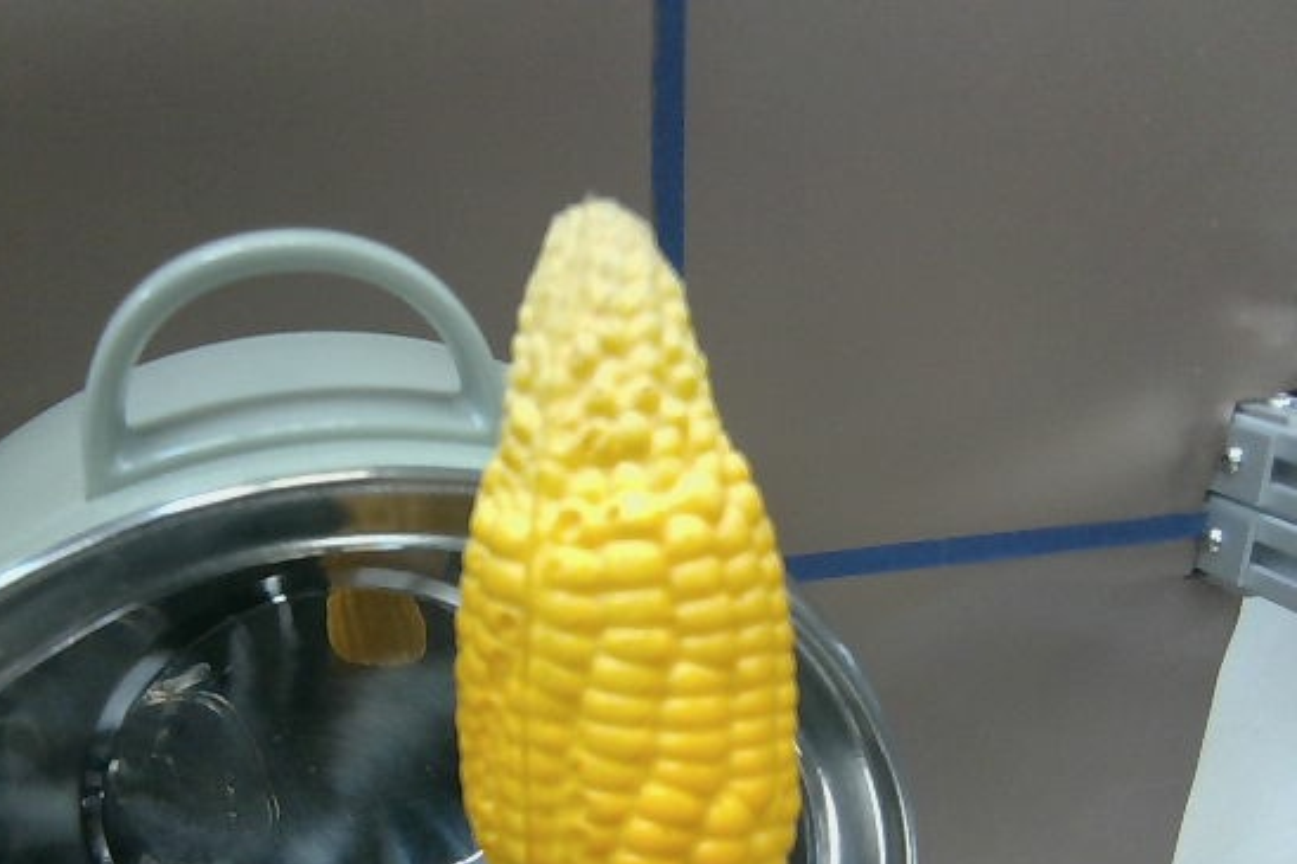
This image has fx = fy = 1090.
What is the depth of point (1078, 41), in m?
0.33
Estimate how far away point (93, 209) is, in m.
0.28
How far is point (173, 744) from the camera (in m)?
0.30
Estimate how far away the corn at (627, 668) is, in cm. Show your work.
Real size ≈ 4.1 cm
Endpoints: (459, 673), (792, 665)
Size in the image = √((792 − 459)² + (673 − 665)²) = 333 px
Distance = focal length × real size / size in the image = 1090 × 4.1 / 333 = 13.4 cm
